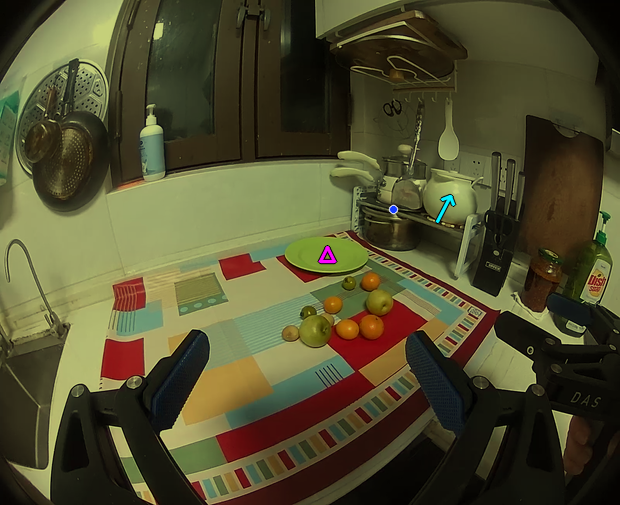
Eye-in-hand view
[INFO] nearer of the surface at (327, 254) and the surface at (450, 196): surface at (450, 196)
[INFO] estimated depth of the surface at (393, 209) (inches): 25.3
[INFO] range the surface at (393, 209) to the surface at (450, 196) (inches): 7.2
